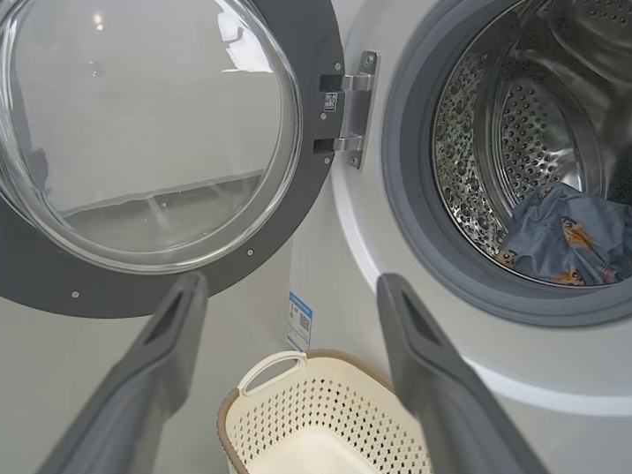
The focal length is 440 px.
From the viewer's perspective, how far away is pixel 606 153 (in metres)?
0.742

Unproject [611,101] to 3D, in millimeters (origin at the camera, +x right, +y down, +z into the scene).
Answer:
(468, -213, 736)

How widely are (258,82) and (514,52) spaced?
0.594m

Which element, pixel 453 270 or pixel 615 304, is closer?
pixel 615 304

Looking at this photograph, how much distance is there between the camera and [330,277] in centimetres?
64.1

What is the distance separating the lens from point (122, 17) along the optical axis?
1.141 ft

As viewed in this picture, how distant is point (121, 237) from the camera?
39.7 centimetres

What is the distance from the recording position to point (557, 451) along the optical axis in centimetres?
42.1

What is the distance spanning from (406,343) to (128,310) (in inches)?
17.65

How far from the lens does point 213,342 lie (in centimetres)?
81.8

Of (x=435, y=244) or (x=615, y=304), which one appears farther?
(x=435, y=244)

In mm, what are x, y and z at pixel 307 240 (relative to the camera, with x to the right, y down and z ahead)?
(-14, 5, 669)

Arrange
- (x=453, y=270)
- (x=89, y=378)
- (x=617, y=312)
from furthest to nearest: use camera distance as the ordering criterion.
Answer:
(x=89, y=378) → (x=453, y=270) → (x=617, y=312)

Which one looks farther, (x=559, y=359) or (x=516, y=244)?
(x=516, y=244)

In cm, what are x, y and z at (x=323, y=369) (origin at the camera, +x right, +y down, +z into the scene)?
(1.1, 19.1, 60.8)

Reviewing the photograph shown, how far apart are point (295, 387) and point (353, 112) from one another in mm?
379

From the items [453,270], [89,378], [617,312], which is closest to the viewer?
[617,312]

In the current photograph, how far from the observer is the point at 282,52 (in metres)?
0.446

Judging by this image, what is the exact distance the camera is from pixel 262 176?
480mm

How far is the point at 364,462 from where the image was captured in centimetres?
59.8

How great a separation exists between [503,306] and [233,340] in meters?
0.538

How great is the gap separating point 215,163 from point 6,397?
0.550m

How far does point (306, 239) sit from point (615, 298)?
399 mm
